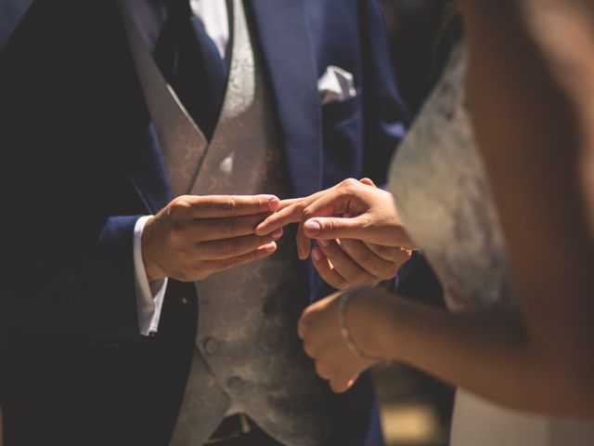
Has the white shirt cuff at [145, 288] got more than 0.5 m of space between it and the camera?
yes
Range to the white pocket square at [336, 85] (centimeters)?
124.8 cm
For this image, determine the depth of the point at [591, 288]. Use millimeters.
724 mm
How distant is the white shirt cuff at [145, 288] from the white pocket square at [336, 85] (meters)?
0.341 m
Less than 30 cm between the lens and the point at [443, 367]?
no
